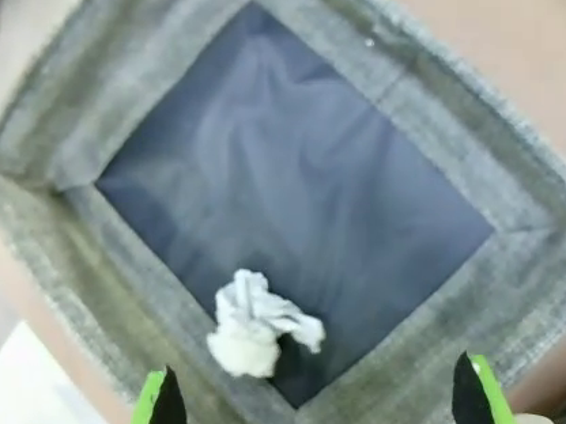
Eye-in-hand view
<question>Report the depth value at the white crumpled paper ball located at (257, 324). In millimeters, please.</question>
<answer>269 mm</answer>
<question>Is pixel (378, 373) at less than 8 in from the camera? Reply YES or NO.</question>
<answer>NO</answer>
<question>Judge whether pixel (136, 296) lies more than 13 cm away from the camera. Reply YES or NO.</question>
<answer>YES</answer>
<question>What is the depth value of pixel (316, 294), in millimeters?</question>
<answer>287 mm</answer>
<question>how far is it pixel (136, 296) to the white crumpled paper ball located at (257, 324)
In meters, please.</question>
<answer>0.085 m</answer>
